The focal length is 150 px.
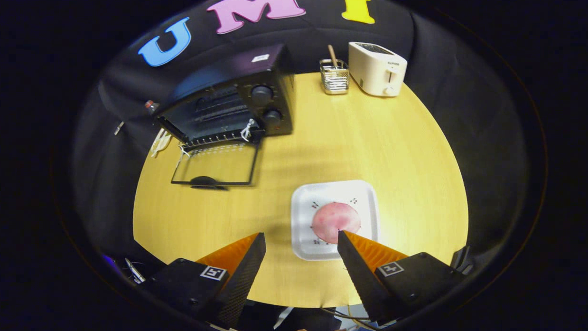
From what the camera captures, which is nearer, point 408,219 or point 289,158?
point 408,219

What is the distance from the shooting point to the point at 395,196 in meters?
0.25

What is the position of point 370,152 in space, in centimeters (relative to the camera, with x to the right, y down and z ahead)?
(17.1, -3.3, 31.2)

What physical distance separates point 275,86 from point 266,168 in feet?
0.66

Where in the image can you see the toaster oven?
(230, 107)

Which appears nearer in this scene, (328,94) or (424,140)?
(424,140)

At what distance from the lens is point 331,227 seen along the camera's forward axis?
0.794 feet

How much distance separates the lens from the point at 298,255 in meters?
0.23

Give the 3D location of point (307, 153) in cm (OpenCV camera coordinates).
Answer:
(3.1, -3.2, 34.3)

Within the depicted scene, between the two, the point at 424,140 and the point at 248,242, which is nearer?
the point at 248,242

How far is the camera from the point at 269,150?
36.6cm

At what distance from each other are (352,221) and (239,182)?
241 mm

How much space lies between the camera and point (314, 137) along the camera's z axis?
36.3cm

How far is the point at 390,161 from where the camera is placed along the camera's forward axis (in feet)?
0.96

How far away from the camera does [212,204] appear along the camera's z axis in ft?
1.05

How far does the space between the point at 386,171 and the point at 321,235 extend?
0.20m

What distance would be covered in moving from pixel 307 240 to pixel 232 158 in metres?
0.28

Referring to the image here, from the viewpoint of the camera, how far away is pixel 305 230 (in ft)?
0.83
